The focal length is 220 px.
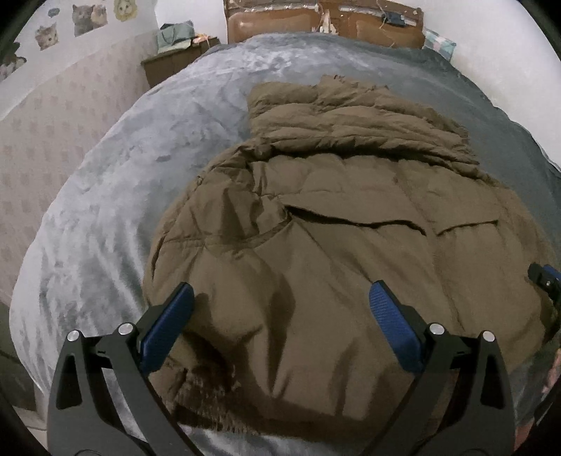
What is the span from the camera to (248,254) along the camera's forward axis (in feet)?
0.56

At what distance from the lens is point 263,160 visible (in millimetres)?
293

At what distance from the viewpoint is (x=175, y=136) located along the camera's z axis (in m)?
0.38

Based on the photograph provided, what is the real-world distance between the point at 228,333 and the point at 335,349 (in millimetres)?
70

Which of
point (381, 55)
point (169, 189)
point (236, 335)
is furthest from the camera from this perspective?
point (381, 55)

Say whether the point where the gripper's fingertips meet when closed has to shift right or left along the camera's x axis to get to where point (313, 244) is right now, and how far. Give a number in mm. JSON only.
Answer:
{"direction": "right", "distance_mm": 31}

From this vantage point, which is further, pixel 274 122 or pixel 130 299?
pixel 274 122

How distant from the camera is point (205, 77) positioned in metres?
0.63

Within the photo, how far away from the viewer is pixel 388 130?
265mm

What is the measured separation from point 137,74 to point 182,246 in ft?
6.94

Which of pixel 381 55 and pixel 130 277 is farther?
pixel 381 55

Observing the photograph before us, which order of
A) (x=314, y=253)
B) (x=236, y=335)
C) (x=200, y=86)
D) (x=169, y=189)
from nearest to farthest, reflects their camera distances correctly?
(x=236, y=335), (x=314, y=253), (x=169, y=189), (x=200, y=86)

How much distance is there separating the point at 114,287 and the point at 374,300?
27.4 centimetres

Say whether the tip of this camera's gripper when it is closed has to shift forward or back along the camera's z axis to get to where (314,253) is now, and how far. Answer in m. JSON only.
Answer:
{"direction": "forward", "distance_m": 0.049}

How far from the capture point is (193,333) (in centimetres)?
12.2

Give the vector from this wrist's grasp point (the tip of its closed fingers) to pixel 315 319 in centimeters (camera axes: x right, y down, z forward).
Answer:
(2.6, 2.9, 0.9)

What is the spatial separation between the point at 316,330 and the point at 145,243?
22.2 centimetres

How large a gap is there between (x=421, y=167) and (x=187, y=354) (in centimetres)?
34.5

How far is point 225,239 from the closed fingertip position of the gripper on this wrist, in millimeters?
64

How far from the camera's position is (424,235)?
176mm

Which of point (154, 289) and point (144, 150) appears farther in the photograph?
point (144, 150)

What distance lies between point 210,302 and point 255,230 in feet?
0.27

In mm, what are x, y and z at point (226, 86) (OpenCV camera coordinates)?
(-152, -420, 540)

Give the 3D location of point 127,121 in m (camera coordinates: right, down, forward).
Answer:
(-0.446, -0.311, 0.472)

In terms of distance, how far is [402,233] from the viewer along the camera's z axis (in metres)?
0.18

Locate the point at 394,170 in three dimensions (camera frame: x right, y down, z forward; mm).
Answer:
(160, -76, 258)

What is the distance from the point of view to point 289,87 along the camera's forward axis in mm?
334
